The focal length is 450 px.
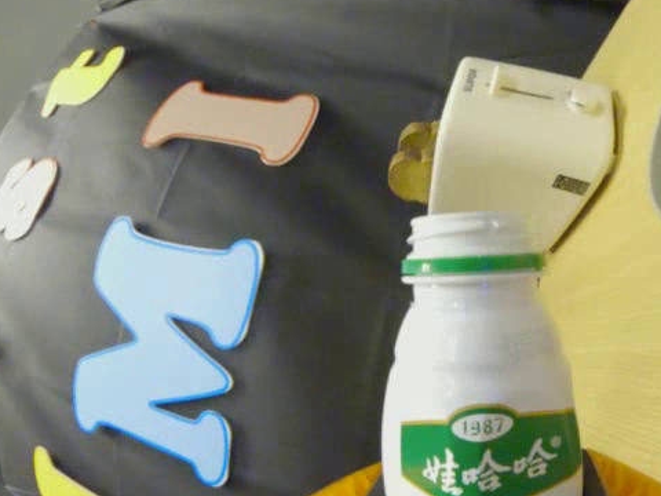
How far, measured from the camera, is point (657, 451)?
138mm

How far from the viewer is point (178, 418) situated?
1.643ft

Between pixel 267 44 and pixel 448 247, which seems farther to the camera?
pixel 267 44

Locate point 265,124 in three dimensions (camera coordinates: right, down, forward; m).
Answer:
(-0.104, -0.199, 0.617)

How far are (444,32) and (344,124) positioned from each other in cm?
21.0

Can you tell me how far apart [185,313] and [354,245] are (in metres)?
0.239

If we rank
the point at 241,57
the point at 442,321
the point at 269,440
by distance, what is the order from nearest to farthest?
the point at 442,321 → the point at 269,440 → the point at 241,57

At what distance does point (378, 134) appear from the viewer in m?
0.582

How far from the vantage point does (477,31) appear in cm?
54.2

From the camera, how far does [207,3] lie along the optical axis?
26.58 inches

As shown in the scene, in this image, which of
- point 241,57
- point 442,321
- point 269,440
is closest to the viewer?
point 442,321

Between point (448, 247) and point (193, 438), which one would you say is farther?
point (193, 438)

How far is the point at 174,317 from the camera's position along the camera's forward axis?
548mm

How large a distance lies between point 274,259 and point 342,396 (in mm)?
202

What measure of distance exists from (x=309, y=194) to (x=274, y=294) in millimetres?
149

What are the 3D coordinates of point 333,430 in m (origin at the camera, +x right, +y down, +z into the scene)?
(-0.008, 0.234, 0.468)

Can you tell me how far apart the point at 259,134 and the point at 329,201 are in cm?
16.6

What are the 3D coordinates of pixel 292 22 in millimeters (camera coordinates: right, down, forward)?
(-89, -398, 619)

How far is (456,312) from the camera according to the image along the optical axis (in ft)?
0.313

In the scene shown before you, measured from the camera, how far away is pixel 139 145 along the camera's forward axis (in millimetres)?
663

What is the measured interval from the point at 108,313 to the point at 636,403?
0.626 m

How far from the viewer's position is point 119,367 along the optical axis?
542 millimetres
